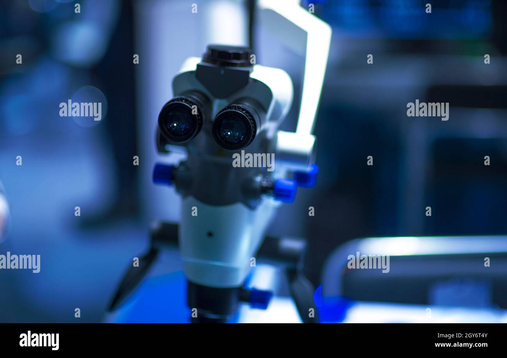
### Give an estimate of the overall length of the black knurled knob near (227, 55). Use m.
Roughly 0.051 metres at its longest.

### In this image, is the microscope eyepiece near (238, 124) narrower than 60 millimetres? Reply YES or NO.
YES

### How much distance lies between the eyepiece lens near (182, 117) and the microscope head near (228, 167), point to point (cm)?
Close to 8.2 centimetres.

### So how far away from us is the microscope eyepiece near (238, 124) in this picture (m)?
Estimated at 0.811 metres.

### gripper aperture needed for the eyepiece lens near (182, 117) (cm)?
4.5 centimetres, roughly.

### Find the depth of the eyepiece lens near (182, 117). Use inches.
Close to 32.3 inches.

